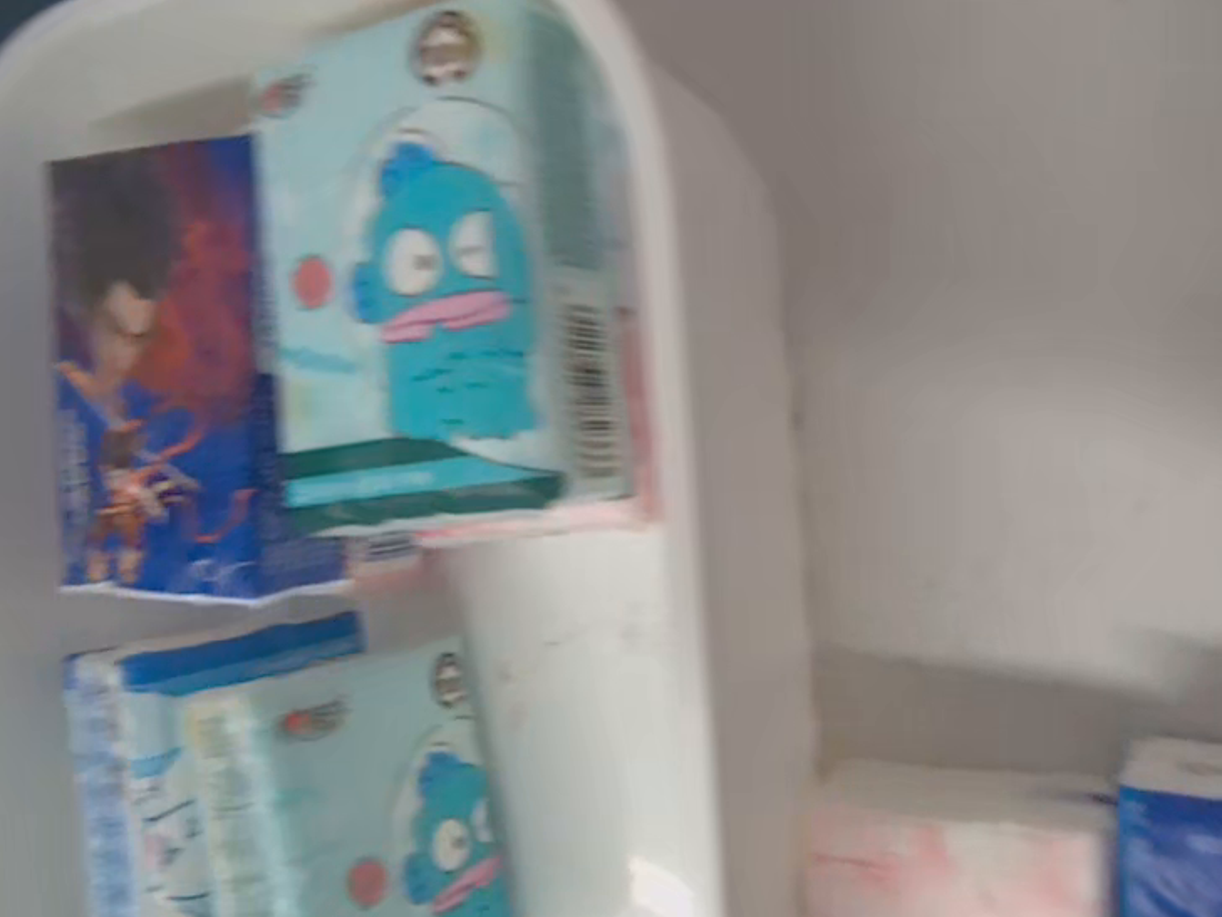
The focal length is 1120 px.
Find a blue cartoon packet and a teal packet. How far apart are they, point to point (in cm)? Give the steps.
Blue cartoon packet: pixel (158, 357), depth ≈ 19.5 cm
Teal packet: pixel (411, 270), depth ≈ 16.9 cm
Difference in the image plane ≈ 5.2 cm
Depth difference = 19.5 - 16.9 = 2.6 cm
Total distance = sqrt(difference in the image plane^2 + depth difference^2) = sqrt(5.2^2 + 2.6^2) = 5.8 cm
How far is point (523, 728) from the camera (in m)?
0.23
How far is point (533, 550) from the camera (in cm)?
23.1
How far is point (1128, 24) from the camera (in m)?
0.18
